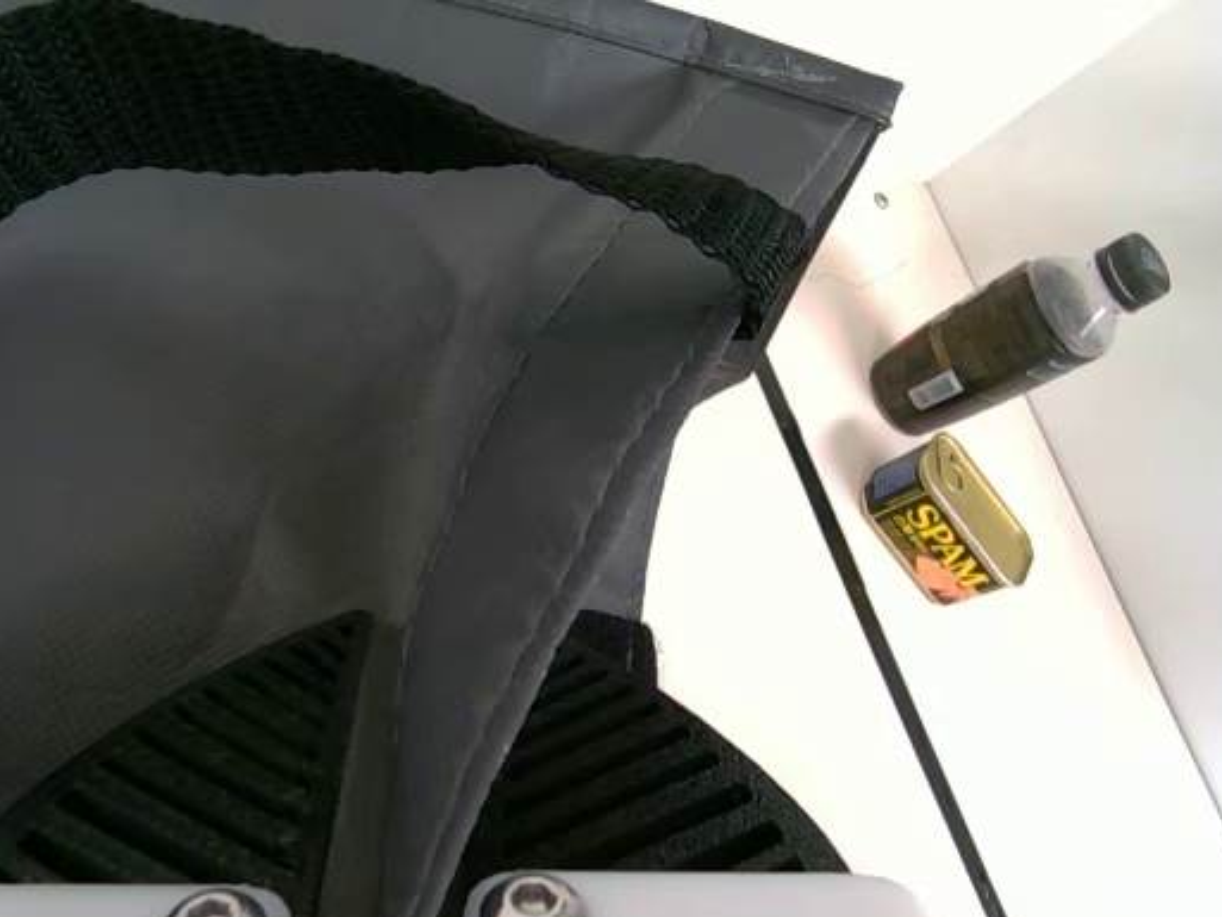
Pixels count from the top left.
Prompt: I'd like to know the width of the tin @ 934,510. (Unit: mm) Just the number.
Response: 94

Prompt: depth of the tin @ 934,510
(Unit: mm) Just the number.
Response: 523

